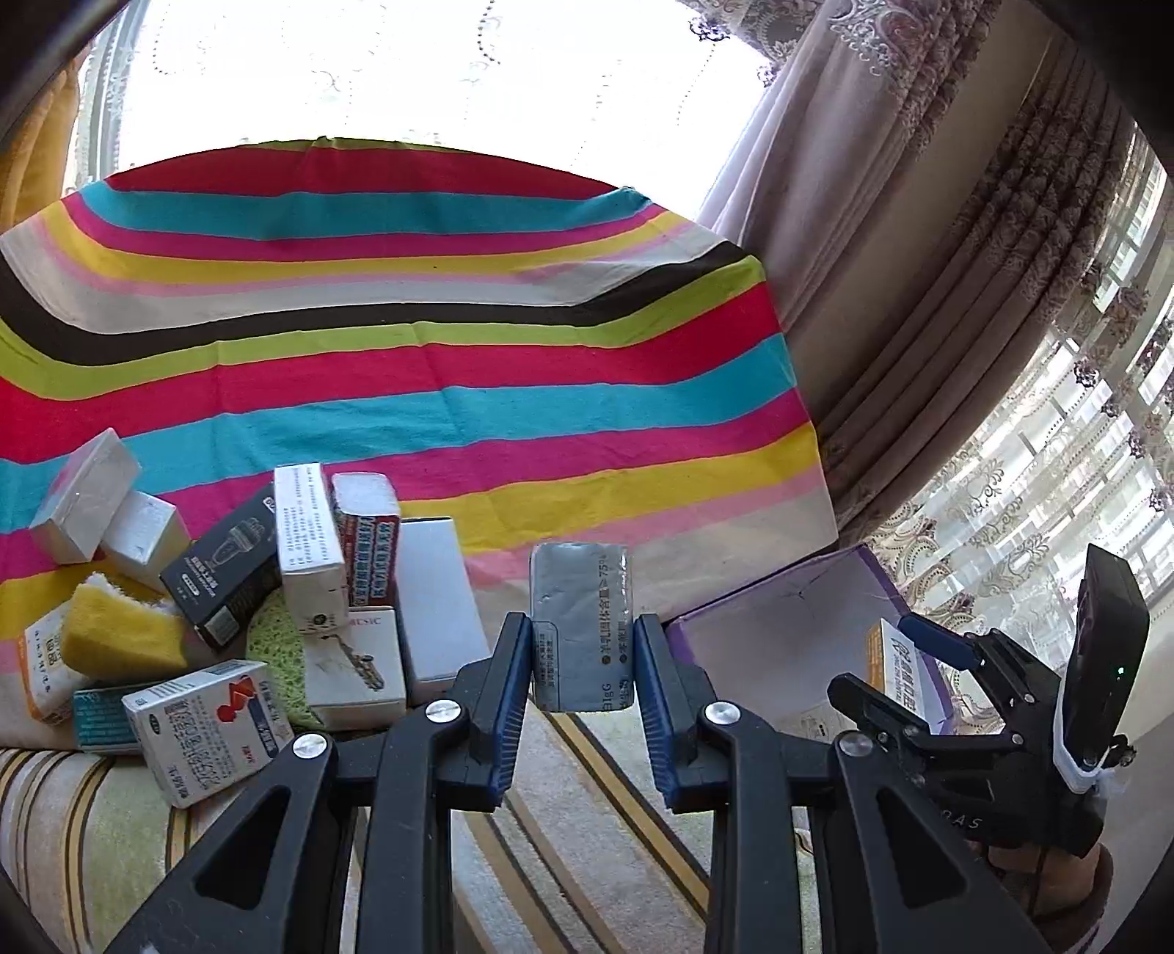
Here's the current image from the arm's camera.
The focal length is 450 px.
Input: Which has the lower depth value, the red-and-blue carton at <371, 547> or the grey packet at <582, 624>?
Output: The grey packet.
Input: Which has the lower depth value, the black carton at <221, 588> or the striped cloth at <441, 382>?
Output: The black carton.
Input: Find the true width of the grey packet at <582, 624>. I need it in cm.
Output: About 2.5 cm.
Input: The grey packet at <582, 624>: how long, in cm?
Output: About 4.4 cm.
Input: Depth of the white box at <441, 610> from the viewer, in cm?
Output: About 19.6 cm.
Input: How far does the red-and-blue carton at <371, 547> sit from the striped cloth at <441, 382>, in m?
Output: About 0.213 m.
